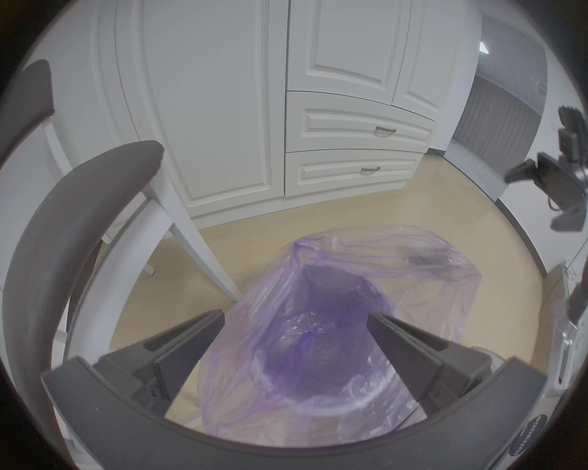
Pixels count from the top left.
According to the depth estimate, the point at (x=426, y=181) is 0.99m from the camera.
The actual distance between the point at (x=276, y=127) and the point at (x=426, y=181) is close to 1.26m.
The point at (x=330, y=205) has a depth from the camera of 0.72m.
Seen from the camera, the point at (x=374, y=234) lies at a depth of 0.62m.
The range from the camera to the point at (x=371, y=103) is 0.40m.
